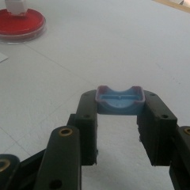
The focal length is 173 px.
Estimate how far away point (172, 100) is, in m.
0.184
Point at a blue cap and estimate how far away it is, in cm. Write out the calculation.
Pixel: (119, 100)
Edges: (96, 100), (144, 101)
Size in pixels = sqrt((144 - 96)^2 + (101 - 100)^2) = 48 px
Physical size: about 2.2 cm
Depth = focal length * physical size / size in pixels = 173 * 2.2 / 48 = 7.9 cm
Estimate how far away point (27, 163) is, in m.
0.055
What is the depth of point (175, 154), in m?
0.064
